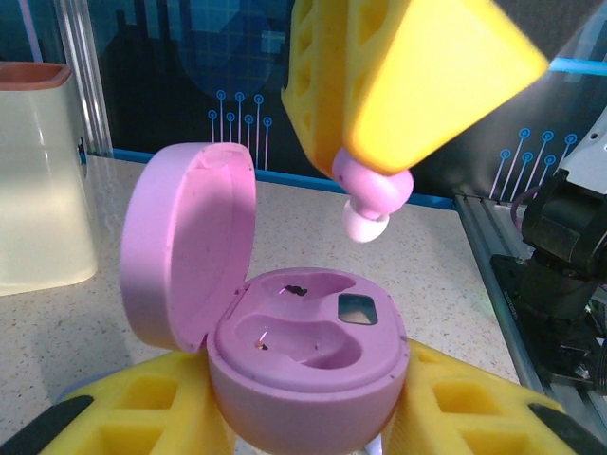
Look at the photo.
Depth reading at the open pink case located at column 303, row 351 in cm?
Roughly 7.3 cm.
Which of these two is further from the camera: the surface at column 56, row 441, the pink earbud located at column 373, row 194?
The pink earbud located at column 373, row 194.
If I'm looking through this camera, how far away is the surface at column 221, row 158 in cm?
Roughly 7.9 cm.
